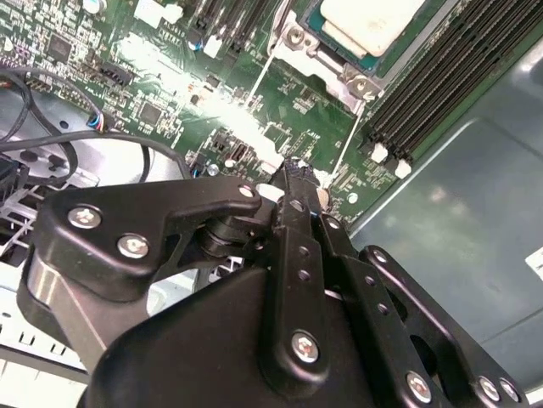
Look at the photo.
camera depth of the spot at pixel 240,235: 4.4 inches
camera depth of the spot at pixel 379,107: 8.1 inches
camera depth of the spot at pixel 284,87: 7.9 inches
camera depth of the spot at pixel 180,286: 7.0 inches
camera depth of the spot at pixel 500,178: 6.6 inches
